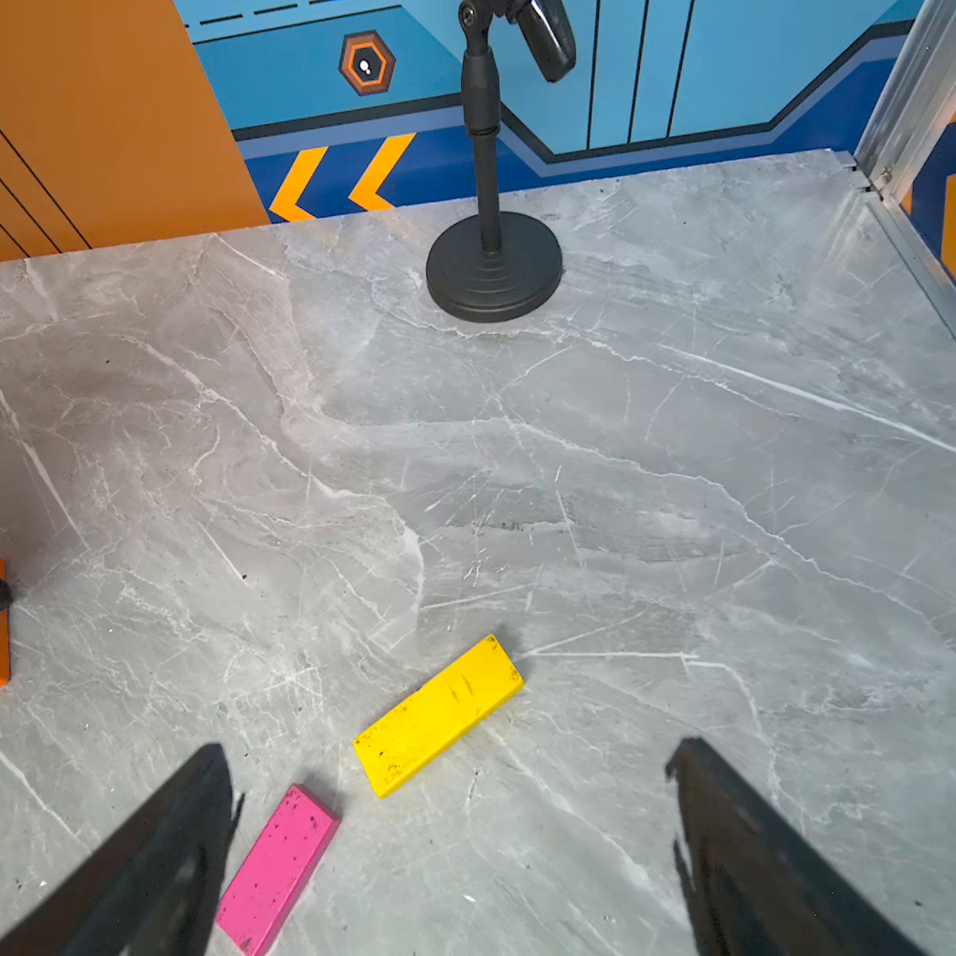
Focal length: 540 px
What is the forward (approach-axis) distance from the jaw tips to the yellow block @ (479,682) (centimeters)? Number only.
14.4

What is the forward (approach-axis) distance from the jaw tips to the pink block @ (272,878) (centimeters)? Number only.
8.3

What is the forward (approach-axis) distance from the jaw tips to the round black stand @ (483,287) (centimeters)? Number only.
38.3

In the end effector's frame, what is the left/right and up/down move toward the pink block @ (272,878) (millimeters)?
left by 88 and down by 189

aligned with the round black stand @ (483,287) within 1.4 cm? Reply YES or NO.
NO.

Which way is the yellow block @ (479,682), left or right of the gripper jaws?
right

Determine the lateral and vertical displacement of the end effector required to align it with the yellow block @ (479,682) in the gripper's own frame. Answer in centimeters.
right by 1.1 and down by 13.4

